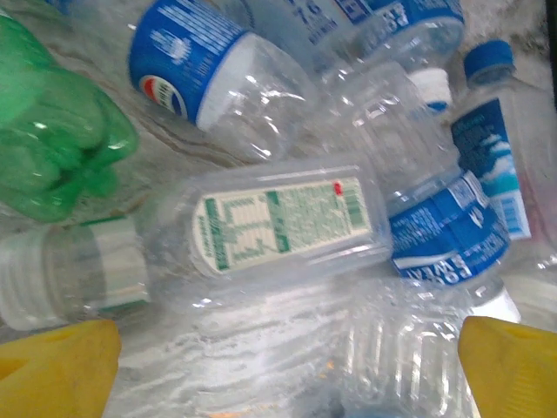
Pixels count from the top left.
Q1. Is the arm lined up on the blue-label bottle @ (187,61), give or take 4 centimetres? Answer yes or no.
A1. No.

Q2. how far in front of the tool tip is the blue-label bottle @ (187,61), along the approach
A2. 9.9 centimetres.

